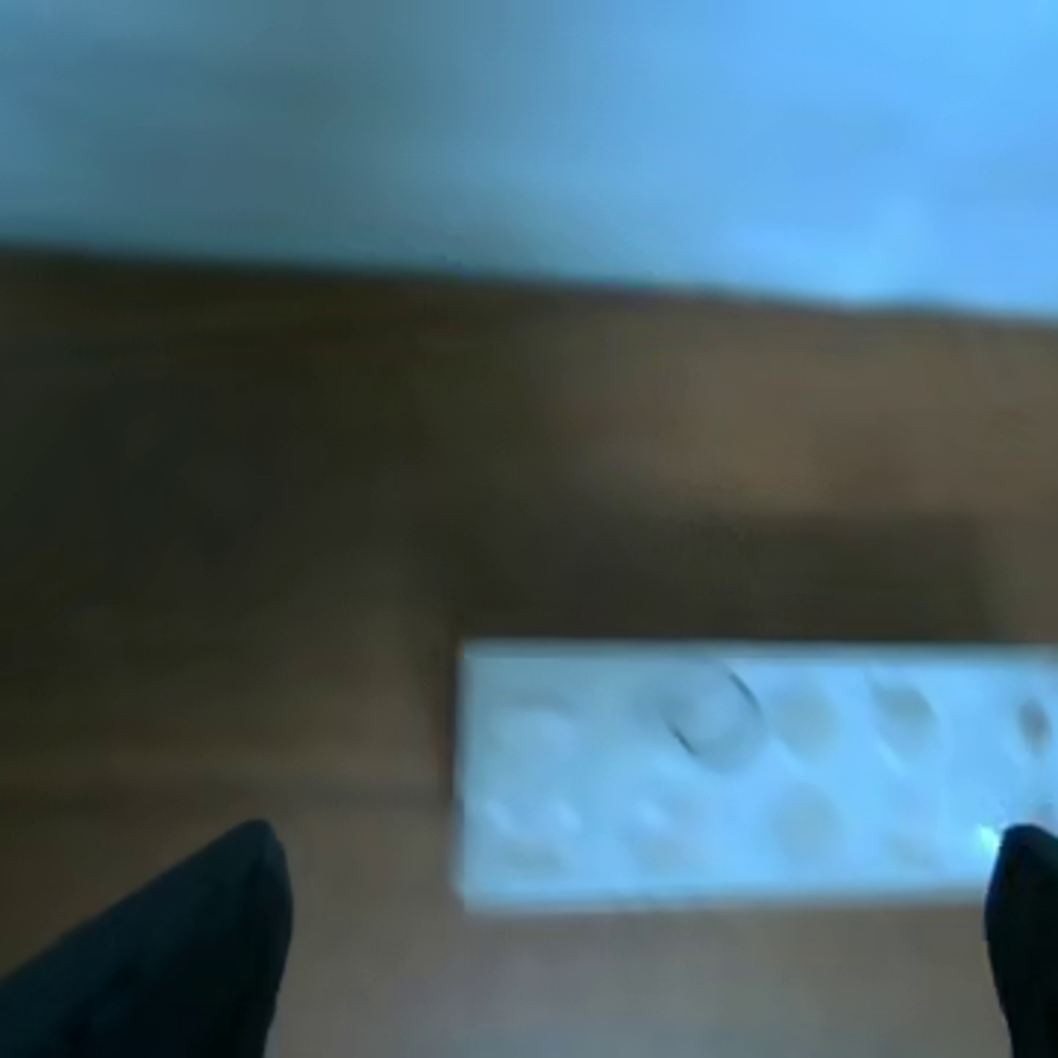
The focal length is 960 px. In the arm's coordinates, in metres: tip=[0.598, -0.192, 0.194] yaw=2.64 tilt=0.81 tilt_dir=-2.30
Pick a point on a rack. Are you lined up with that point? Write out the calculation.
Rack: at (844, 771)
Spot straight below the gripper: (543, 857)
Offset right in the image ≈ 0.067 m
Offset up in the image ≈ 0.021 m
Image right, in the arm's axes = (cos(yaw), sin(yaw)) = (cos(2.64), sin(2.64)) = (-0.877, 0.481)
Image up, in the arm's axes = (-sin(yaw), cos(yaw)) = (-0.481, -0.877)
Move = offset right × image right + offset up × image up = 0.067 × (-0.877, 0.481) + 0.021 × (-0.481, -0.877) = (-0.069, 0.014) m
Target = tip + move = (0.598, -0.192) + (-0.069, 0.014) = (0.529, -0.178) m
Length of the move = √((-0.069)² + 0.014²) = 0.070 m
Lined up (within 0.02 m)? 0.070 ≥ 0.02, so no
